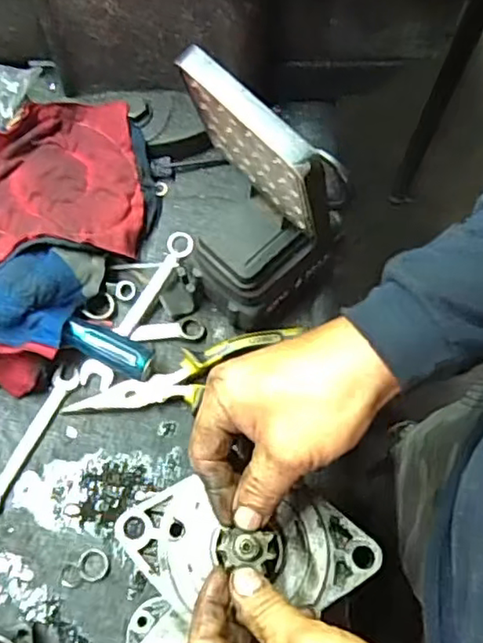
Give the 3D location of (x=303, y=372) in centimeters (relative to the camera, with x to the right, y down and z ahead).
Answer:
(3.1, 2.7, 33.2)

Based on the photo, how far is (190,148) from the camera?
0.560 metres

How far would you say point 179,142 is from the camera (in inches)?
21.76

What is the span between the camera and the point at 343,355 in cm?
32.8

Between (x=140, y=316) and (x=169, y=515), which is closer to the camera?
(x=169, y=515)

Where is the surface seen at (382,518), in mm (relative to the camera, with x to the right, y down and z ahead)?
(166, 236, 766)

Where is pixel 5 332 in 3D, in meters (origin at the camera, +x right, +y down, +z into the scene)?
(-0.177, 0.008, 0.450)

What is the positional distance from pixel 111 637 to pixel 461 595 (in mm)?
237

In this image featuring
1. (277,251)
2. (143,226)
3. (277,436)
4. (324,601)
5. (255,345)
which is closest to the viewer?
(277,436)

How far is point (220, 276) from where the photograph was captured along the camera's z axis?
453 millimetres

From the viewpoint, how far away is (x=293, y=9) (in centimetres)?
50.5

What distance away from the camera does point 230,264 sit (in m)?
0.439

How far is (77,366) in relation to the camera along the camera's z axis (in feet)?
1.626

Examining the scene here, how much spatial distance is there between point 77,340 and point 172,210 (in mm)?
155

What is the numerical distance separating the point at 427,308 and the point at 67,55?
1.253 feet

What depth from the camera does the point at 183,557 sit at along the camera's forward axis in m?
0.386

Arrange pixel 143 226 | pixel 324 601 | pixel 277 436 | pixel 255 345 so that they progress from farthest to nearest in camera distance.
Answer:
pixel 143 226 → pixel 255 345 → pixel 324 601 → pixel 277 436

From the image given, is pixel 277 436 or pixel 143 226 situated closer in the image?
pixel 277 436

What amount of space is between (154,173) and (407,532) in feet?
1.299

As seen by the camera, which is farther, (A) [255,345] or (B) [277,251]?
(A) [255,345]

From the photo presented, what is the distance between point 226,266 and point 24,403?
19.8 centimetres

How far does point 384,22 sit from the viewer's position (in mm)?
525

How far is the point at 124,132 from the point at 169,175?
55mm
